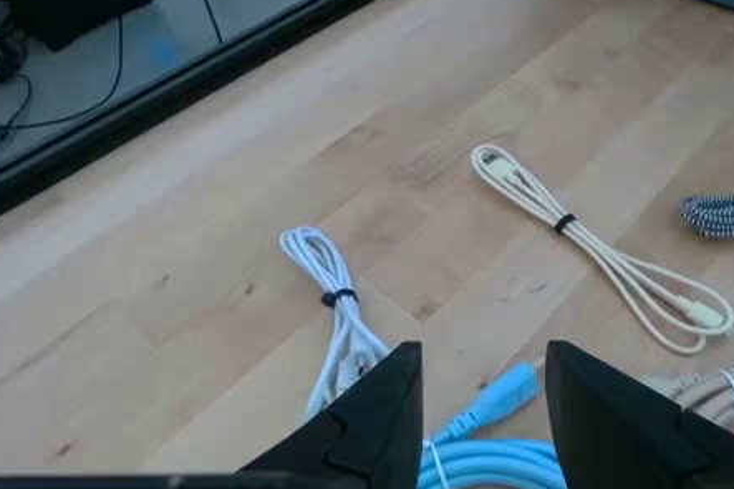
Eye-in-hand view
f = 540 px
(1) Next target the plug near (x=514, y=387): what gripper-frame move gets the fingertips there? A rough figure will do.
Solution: Should be 0.03 metres to the right, 0.08 metres down and 0.11 metres forward.
